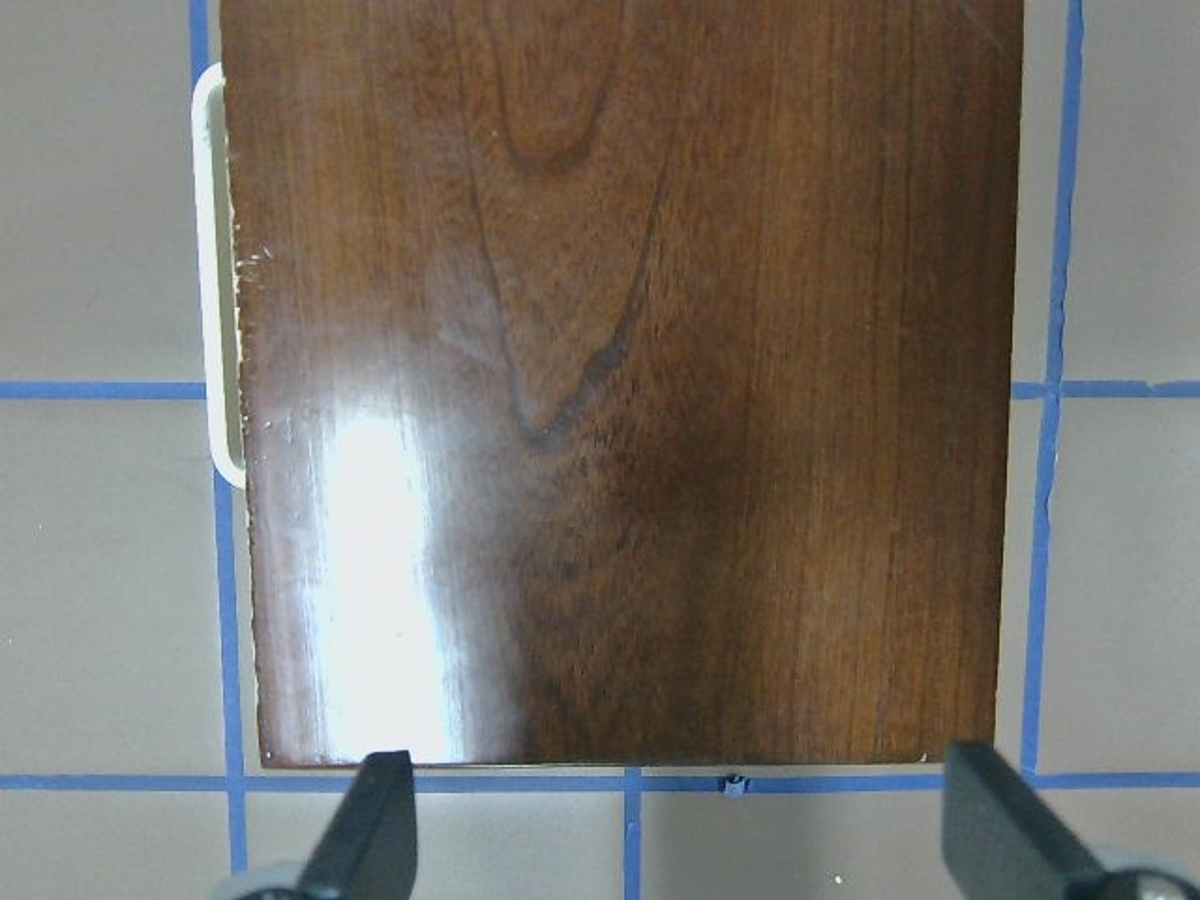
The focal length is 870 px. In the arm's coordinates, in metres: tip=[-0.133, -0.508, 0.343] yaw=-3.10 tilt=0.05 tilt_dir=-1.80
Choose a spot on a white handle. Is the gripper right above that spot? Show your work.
White handle: pixel (210, 276)
Going straight down, the gripper lands at: (640, 593)
Offset right in the image ≈ -0.170 m
Offset up in the image ≈ 0.121 m
Image right, in the arm's axes = (cos(yaw), sin(yaw)) = (cos(-3.10), sin(-3.10)) = (-0.999, -0.042)
Image up, in the arm's axes = (-sin(yaw), cos(yaw)) = (0.042, -0.999)
Move = offset right × image right + offset up × image up = -0.170 × (-0.999, -0.042) + 0.121 × (0.042, -0.999) = (0.175, -0.114) m
New position = tip + move = (-0.133, -0.508) + (0.175, -0.114) = (0.042, -0.622) m
Length of the move = √(0.175² + (-0.114)²) = 0.209 m
Lined up (within 0.02 m)? 0.209 ≥ 0.02, so no
